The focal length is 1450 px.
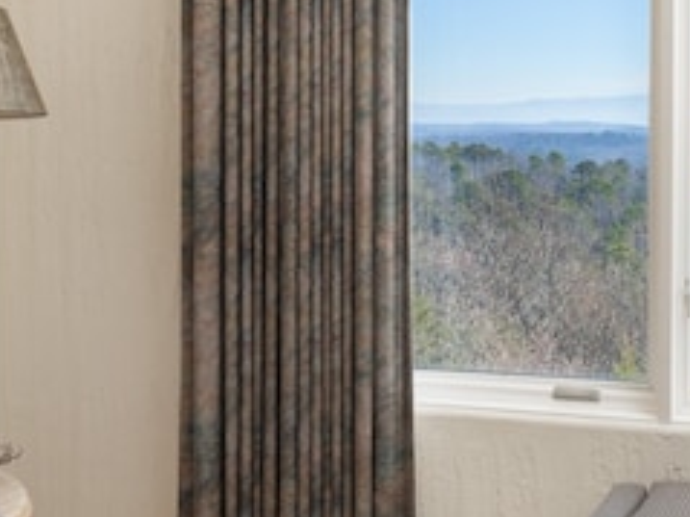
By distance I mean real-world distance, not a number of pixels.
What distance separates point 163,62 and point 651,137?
1.12 meters

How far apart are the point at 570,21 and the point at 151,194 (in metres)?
1.03

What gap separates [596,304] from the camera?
124 inches

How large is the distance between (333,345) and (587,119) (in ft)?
2.40

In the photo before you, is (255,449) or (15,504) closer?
(15,504)

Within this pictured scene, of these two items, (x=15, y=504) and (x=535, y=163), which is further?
(x=535, y=163)

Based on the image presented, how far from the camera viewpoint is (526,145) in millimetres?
3178

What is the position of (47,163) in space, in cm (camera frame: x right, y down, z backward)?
(-70, -22, -342)

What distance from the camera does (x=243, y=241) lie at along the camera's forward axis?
3.16m

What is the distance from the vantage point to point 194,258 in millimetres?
3193

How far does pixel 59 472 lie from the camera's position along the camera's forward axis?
3.49 metres

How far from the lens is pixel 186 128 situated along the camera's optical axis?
3.20 metres

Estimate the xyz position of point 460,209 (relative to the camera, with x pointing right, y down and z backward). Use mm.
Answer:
(259, -110, -3242)

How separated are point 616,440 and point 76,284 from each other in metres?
1.29

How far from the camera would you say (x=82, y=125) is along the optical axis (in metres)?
3.38

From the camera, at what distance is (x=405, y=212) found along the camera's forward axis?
10.1 feet

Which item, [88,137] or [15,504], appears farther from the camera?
[88,137]

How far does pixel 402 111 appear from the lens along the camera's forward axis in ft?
10.1

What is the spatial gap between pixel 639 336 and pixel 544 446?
0.31 m

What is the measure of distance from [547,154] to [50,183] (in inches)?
45.8

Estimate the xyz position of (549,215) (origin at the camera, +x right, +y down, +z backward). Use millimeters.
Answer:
(450, -95, -3169)
